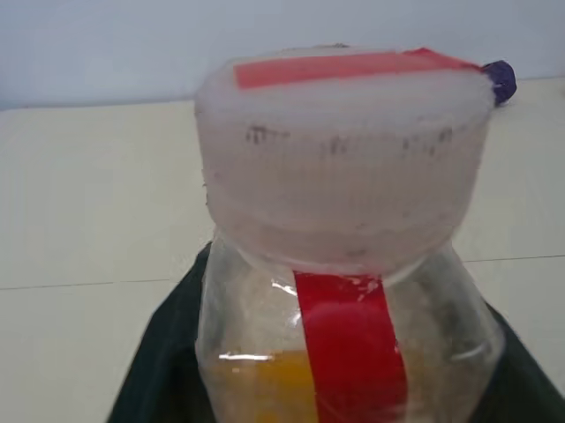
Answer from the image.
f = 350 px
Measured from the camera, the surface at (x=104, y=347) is 19.6cm away.
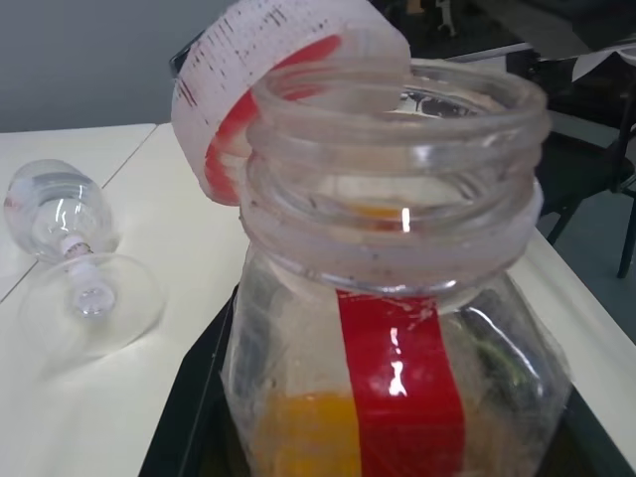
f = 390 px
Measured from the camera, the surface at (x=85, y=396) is 21.5cm away.
